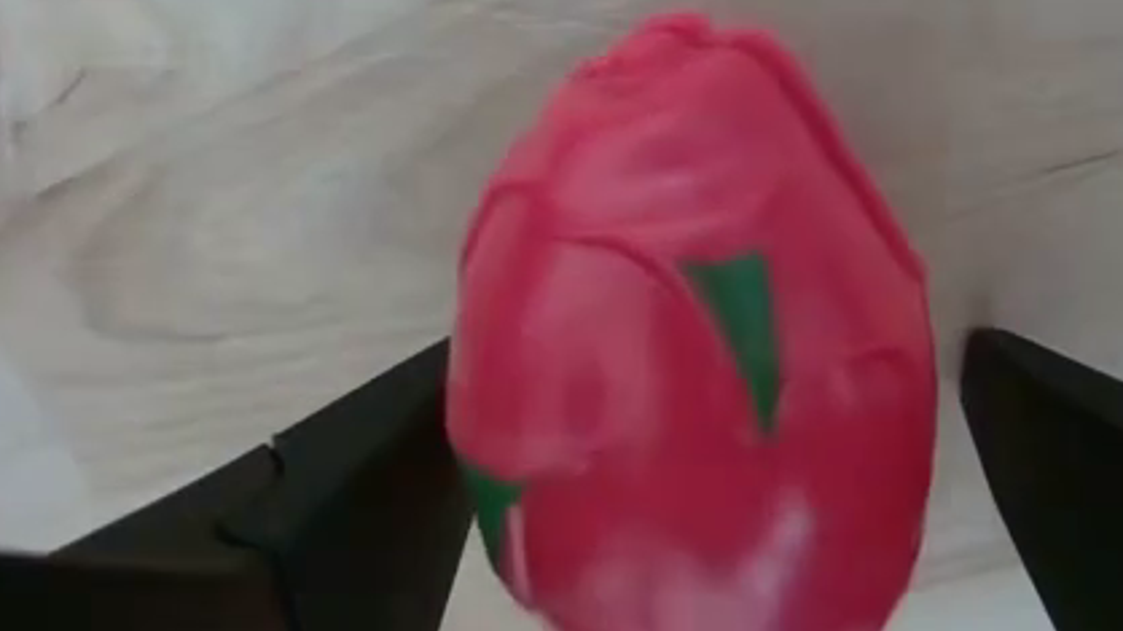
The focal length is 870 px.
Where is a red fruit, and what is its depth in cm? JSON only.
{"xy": [694, 390], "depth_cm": 6.7}
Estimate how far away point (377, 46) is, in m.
0.106
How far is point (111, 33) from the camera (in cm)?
11.1
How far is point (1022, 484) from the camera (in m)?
0.094
